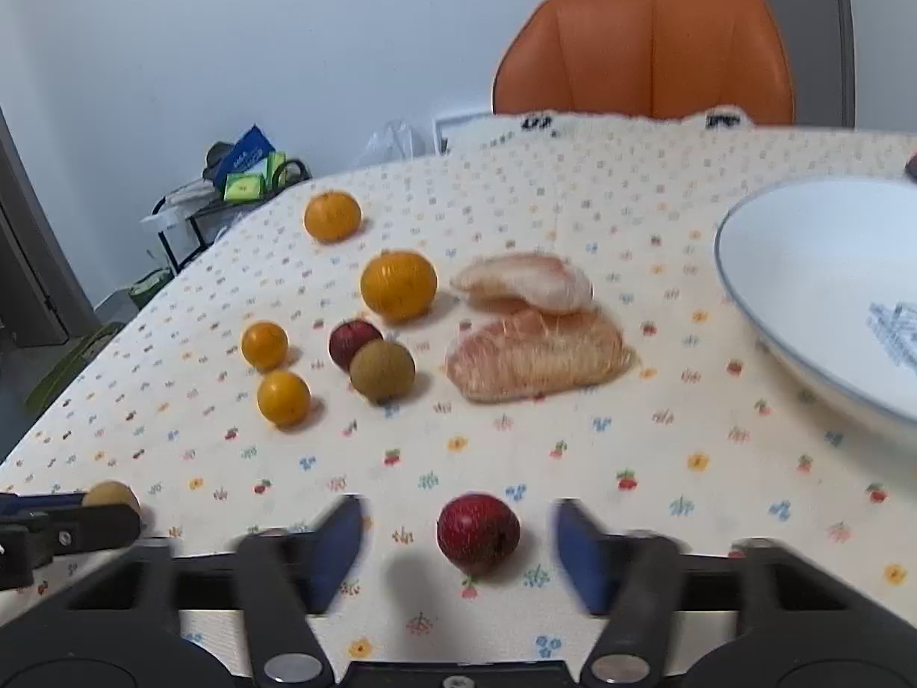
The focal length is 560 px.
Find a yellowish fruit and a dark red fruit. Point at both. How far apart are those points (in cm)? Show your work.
Yellowish fruit: at (398, 284), depth ≈ 27.3 cm
Dark red fruit: at (477, 527), depth ≈ 15.5 cm
Offset across the image ≈ 9.5 cm
Depth offset = 27.3 − 15.5 = 11.8 cm
Total distance = √(offset across the image² + depth offset²) = √(9.5² + 11.8²) = 15.1 cm
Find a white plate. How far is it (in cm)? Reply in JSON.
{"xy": [896, 293], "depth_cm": 20.7}
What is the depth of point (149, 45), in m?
1.622
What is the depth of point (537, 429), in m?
0.207
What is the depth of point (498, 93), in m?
0.808
